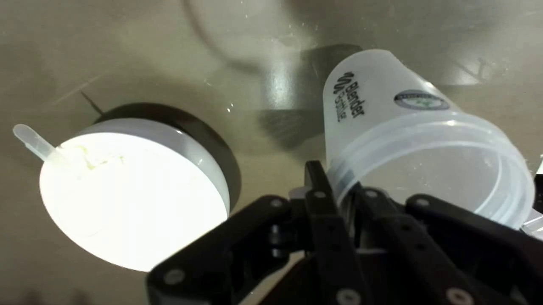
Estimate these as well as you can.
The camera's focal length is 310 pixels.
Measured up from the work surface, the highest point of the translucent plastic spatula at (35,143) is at 7.7 centimeters.
